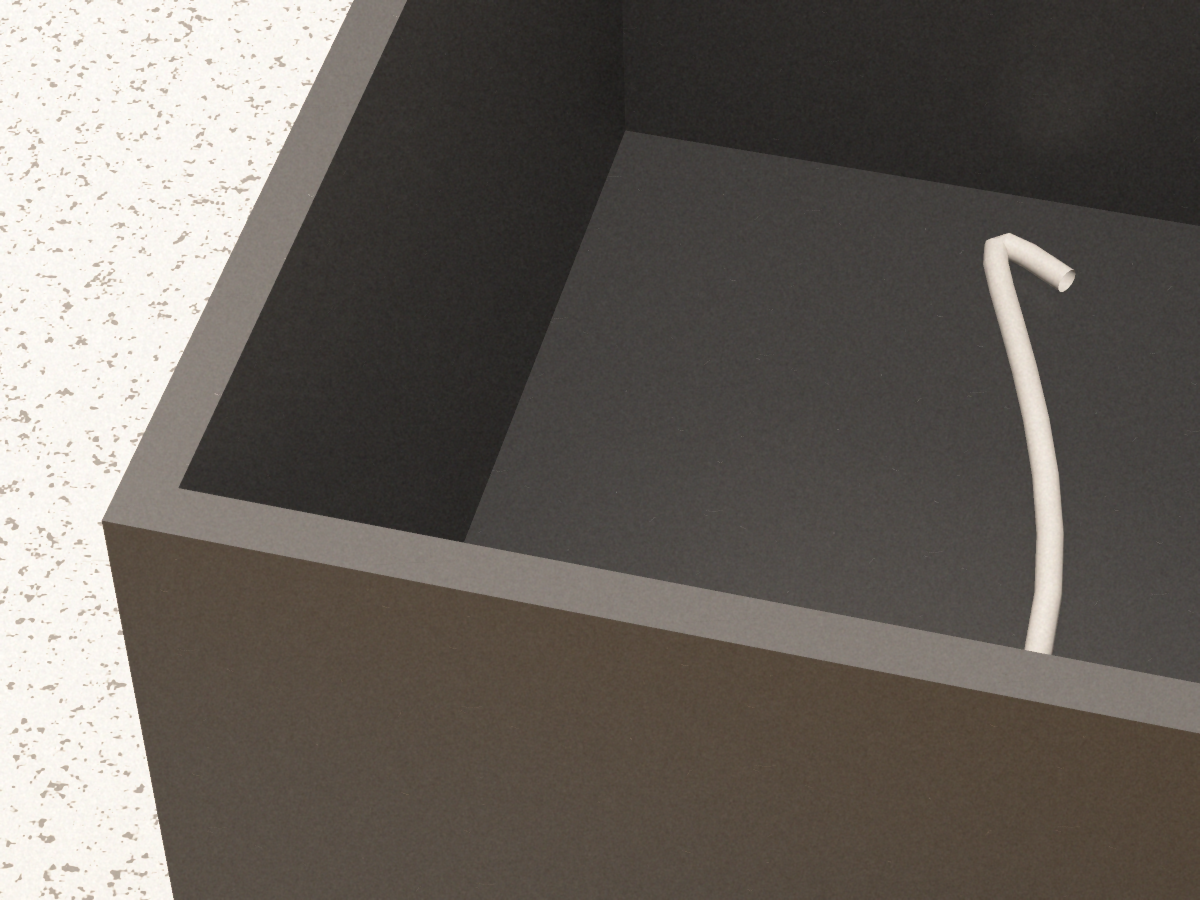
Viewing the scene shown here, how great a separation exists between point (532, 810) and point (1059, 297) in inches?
11.23

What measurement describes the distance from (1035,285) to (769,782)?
292 mm

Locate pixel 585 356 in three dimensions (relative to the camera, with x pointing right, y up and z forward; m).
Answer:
(-0.003, 0.022, 0.853)

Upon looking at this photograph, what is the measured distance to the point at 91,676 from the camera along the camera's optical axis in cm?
79.4

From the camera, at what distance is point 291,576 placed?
1.951 ft

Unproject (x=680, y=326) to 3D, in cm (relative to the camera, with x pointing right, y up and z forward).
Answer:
(1.9, 3.0, 85.9)

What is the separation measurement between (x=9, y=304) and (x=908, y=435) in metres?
0.222

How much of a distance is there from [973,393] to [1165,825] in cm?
27.1

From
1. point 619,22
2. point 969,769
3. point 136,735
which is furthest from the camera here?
point 619,22

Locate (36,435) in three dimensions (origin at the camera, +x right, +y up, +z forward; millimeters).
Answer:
(-133, 3, 844)

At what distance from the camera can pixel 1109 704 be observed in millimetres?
566

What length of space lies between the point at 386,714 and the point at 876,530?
0.223 meters

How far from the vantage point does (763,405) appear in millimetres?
841

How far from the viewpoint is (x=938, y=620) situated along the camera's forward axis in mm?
795

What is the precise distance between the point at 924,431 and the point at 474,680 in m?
0.255

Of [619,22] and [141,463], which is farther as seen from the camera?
[619,22]

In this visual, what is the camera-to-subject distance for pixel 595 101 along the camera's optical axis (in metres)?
0.866

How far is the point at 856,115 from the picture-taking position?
882mm

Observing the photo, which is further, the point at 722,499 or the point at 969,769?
the point at 722,499

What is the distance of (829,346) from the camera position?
33.59 inches

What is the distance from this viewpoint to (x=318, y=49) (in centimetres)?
93.5

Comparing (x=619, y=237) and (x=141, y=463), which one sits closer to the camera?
(x=141, y=463)

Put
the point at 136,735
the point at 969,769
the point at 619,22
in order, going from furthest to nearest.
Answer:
the point at 619,22, the point at 136,735, the point at 969,769
